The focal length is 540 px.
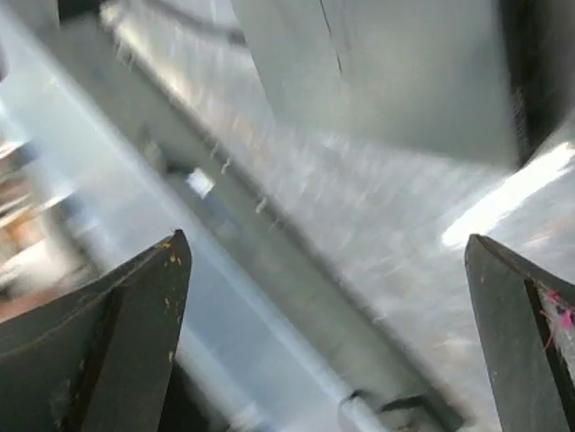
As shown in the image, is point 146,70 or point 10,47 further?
point 10,47

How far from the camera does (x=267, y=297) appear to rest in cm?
40.5

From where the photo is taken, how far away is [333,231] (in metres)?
0.280

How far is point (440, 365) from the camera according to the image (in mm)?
282

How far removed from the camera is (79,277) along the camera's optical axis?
0.980 m

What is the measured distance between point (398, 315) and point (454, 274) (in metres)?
0.067

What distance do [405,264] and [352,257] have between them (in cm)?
4.0

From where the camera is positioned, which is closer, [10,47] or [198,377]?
[10,47]

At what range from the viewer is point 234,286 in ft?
1.473

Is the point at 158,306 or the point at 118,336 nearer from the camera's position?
the point at 118,336

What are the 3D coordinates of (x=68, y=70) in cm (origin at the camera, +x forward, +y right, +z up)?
(43.5, -17.4, 11.6)

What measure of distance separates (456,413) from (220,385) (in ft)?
1.635

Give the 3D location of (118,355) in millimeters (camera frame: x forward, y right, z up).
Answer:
(105, -31, -26)

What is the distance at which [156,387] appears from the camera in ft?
0.412

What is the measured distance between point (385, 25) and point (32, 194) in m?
0.879

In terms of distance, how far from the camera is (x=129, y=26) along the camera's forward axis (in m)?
0.313

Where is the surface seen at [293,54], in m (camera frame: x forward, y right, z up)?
(0.170, 0.002, 0.052)

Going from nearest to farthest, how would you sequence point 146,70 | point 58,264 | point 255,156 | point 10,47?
point 255,156, point 146,70, point 10,47, point 58,264

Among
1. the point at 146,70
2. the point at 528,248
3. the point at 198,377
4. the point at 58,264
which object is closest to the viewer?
the point at 528,248

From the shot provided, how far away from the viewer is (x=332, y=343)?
0.363 m

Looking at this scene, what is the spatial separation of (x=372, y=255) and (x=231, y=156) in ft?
0.345

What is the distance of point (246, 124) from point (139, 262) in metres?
0.165

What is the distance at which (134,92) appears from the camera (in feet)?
1.185
